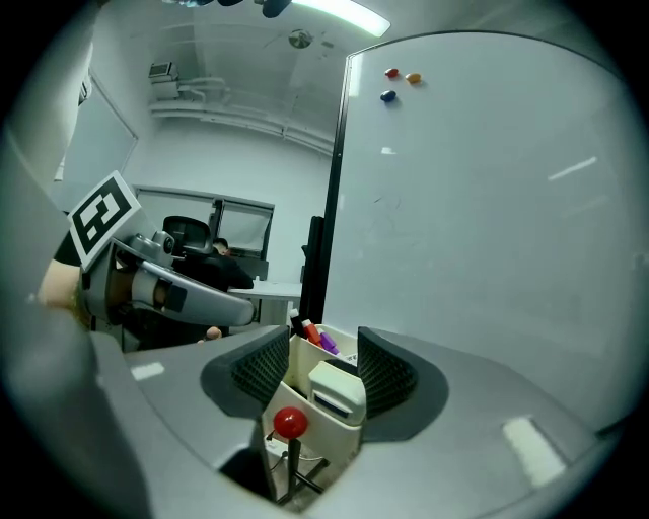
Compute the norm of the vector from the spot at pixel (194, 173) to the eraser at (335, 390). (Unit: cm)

Around 257.6 cm.

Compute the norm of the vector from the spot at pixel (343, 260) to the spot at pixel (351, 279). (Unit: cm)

Around 3.0 cm.

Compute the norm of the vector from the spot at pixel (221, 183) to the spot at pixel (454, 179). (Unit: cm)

Around 236.1 cm.

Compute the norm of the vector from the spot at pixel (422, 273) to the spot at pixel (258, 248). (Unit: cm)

Around 233.5 cm.

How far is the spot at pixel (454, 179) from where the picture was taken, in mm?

The spot at pixel (454, 179) sits about 137 mm away.

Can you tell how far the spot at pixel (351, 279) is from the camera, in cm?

20.4 cm from the camera.

